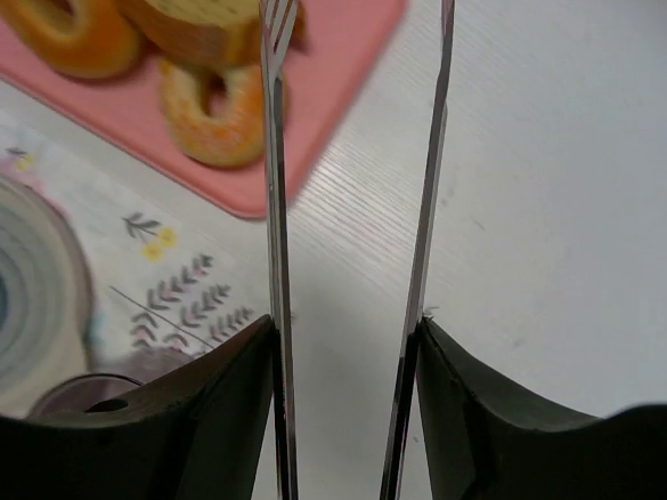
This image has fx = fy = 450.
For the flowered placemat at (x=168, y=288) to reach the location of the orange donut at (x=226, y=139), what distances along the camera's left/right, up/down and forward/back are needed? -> Right: 5.3 centimeters / up: 9.8 centimeters / back: 3.4 centimeters
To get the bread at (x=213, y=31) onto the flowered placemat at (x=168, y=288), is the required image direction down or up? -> Down
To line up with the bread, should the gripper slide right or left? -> Left
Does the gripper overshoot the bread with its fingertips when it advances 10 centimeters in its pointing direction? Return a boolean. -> False
